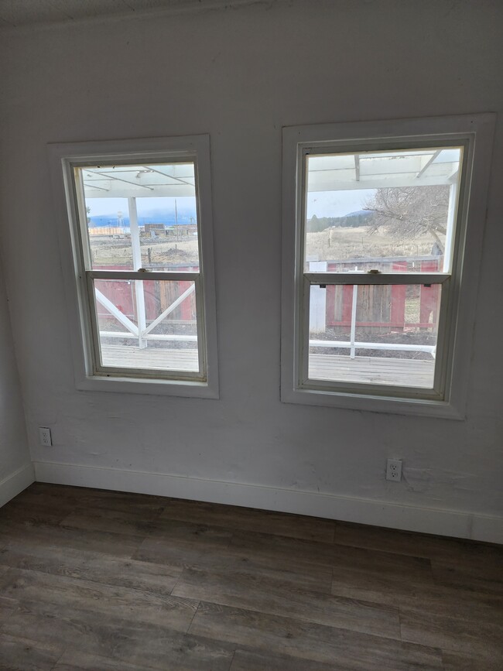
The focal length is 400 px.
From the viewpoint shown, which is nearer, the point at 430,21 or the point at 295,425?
the point at 430,21

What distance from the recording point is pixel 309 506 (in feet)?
7.64

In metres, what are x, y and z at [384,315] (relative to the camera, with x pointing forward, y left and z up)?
(2.08, -0.70, 0.11)

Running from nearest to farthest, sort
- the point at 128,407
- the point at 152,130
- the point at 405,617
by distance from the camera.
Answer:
the point at 405,617, the point at 152,130, the point at 128,407

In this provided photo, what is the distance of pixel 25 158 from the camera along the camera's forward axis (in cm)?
224

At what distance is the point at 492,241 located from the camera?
183 cm

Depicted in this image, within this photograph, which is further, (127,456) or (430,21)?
(127,456)

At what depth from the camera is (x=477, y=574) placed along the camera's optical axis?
1905 mm

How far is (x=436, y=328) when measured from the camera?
2.04 metres

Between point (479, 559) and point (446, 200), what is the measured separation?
1786 mm

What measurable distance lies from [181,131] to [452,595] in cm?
259

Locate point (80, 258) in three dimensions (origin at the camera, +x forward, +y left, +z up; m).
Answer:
(2.36, 1.02, 0.46)

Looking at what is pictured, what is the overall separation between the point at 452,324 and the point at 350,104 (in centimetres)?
117

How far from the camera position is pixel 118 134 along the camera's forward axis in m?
2.12

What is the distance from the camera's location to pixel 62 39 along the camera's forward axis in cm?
207

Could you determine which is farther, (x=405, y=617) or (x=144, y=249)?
(x=144, y=249)

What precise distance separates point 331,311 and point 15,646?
2.01m

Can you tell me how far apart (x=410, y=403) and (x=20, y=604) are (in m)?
2.07

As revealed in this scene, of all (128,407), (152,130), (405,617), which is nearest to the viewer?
(405,617)

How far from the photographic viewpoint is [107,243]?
235 cm

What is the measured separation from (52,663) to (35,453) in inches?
57.7

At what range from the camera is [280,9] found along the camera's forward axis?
183cm

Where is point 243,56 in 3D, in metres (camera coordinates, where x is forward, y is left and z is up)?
(1.92, 0.04, 1.35)
